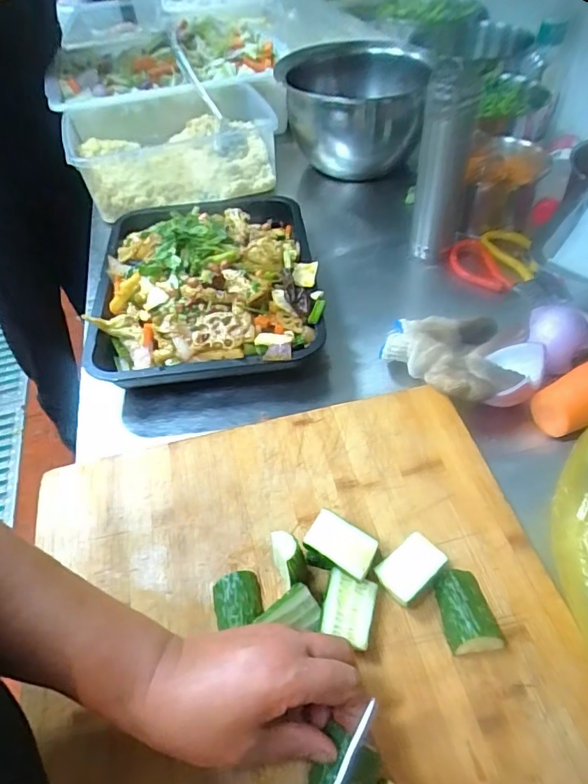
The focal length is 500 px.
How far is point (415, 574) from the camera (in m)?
0.373
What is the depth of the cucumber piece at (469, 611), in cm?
36.5
